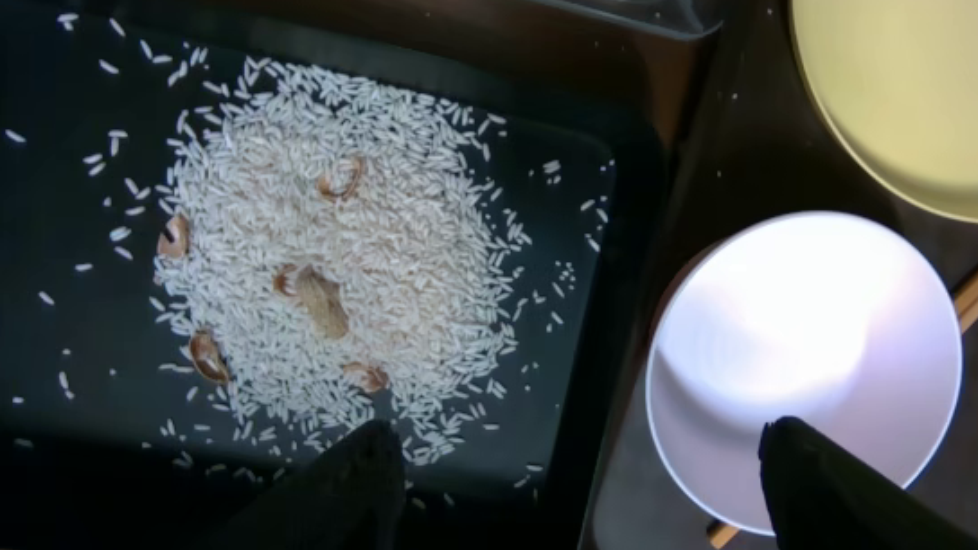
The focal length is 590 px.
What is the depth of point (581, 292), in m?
0.24
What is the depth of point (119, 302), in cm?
21.8
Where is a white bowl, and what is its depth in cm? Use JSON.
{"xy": [808, 331], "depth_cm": 25.1}
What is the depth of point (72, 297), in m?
0.22
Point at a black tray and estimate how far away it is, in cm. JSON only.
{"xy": [99, 502], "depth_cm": 22.1}
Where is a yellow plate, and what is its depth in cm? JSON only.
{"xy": [971, 18], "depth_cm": 24.5}
